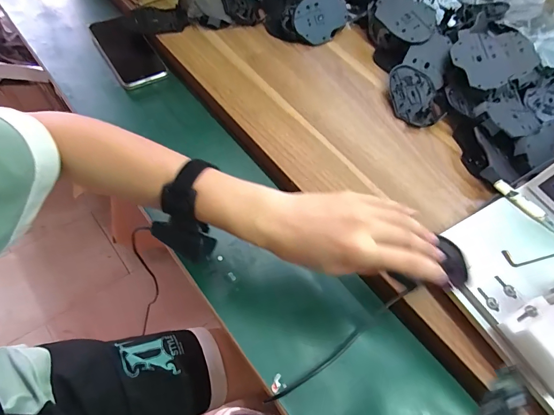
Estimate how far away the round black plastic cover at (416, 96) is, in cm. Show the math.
Opposite edges: (413, 67), (413, 127)
True span ≈ 9.6 cm
Span in pixels = 127 − 67 = 60 px
Focal length ≈ 340 px
Depth = focal length × true span ÷ span in pixels = 340 × 9.6 ÷ 60 = 54.4 cm
